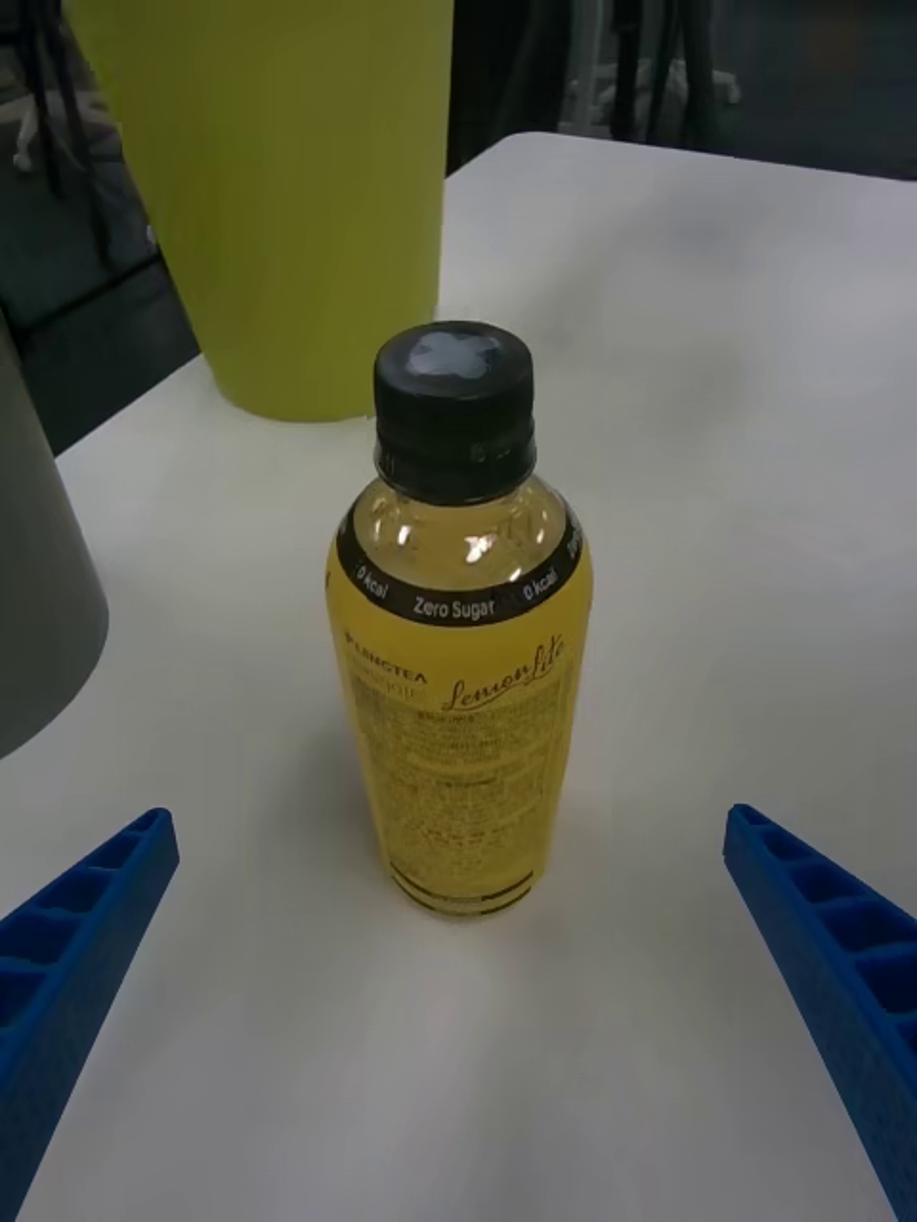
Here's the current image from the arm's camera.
* **gripper opening for the bottle:** 5.8 cm
* **the bottle range from camera:** 15.2 cm
